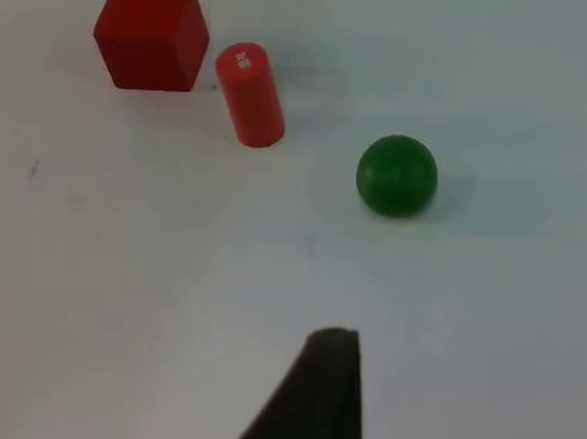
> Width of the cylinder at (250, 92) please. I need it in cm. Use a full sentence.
The cylinder at (250, 92) is approximately 2.8 cm in width.
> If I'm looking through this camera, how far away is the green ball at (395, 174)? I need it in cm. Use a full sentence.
The green ball at (395, 174) sits 45.4 cm from the camera.
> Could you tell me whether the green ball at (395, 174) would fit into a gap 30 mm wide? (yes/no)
No
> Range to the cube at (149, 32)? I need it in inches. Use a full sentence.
Looking through the camera, the cube at (149, 32) is about 20.0 in away.
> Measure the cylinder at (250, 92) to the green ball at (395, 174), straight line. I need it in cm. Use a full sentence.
The real-world distance between the cylinder at (250, 92) and the green ball at (395, 174) is approximately 9.4 cm.
